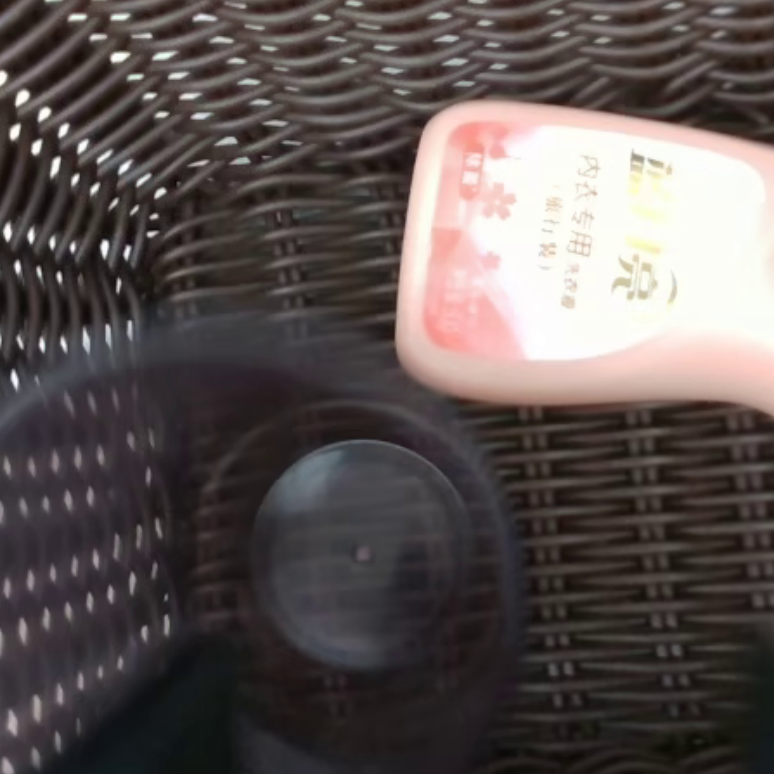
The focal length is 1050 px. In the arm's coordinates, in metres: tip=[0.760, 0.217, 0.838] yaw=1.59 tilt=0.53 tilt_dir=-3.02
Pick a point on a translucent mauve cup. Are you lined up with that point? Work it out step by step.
Translucent mauve cup: at (217, 570)
Going straight down, the gripper lands at: (509, 608)
Offset right in the image: about -0.059 m
Offset up in the image: about 0.007 m
Image right, in the arm's axes = (cos(yaw), sin(yaw)) = (cos(1.59), sin(1.59)) = (-0.019, 1.000)
Image up, in the arm's axes = (-sin(yaw), cos(yaw)) = (-1.000, -0.019)
Move = offset right * image right + offset up * image up = -0.059 * (-0.019, 1.000) + 0.007 * (-1.000, -0.019) = (-0.006, -0.059) m
New position = tip + move = (0.760, 0.217) + (-0.006, -0.059) = (0.754, 0.158) m
Length of the move = sqrt((-0.006)^2 + (-0.059)^2) = 0.059 m
Lined up (within 0.02 m)? 0.059 >= 0.02, so no
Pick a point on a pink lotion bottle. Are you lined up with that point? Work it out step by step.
Pink lotion bottle: at (669, 286)
Going straight down, the gripper lands at: (509, 608)
Offset right in the image: about 0.028 m
Offset up in the image: about 0.054 m
Image right, in the arm's axes = (cos(yaw), sin(yaw)) = (cos(1.59), sin(1.59)) = (-0.019, 1.000)
Image up, in the arm's axes = (-sin(yaw), cos(yaw)) = (-1.000, -0.019)
Move = offset right * image right + offset up * image up = 0.028 * (-0.019, 1.000) + 0.054 * (-1.000, -0.019) = (-0.055, 0.027) m
New position = tip + move = (0.760, 0.217) + (-0.055, 0.027) = (0.705, 0.244) m
Length of the move = sqrt((-0.055)^2 + 0.027^2) = 0.061 m
Lined up (within 0.02 m)? 0.061 >= 0.02, so no
